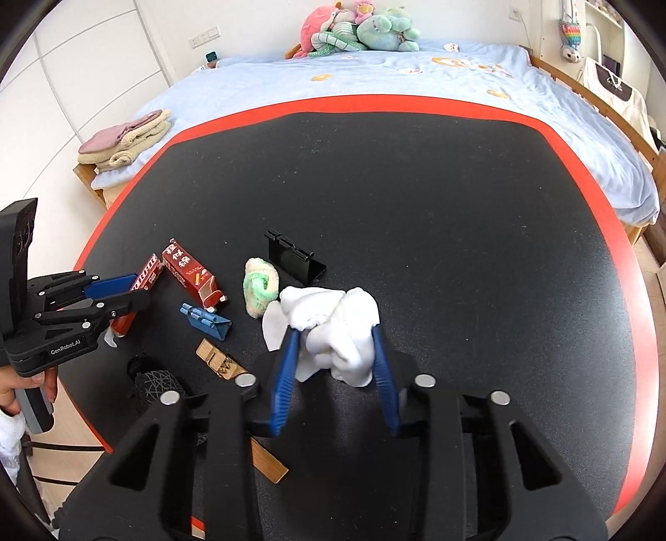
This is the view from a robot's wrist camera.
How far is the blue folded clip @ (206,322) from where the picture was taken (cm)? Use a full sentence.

In camera coordinates, the blue folded clip @ (206,322) has a depth of 14cm.

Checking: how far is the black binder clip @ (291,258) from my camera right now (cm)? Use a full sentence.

The black binder clip @ (291,258) lies at roughly 16cm from the camera.

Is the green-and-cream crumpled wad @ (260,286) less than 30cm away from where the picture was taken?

yes

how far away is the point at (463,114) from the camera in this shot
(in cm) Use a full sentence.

The point at (463,114) sits 27cm from the camera.

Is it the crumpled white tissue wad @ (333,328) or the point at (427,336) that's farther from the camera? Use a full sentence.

Comparing how far the crumpled white tissue wad @ (333,328) and the point at (427,336) are from the camera, the farther is the point at (427,336).

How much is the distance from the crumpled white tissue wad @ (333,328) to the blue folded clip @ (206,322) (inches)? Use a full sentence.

Going straight from the crumpled white tissue wad @ (333,328) to the blue folded clip @ (206,322) covers 3in.

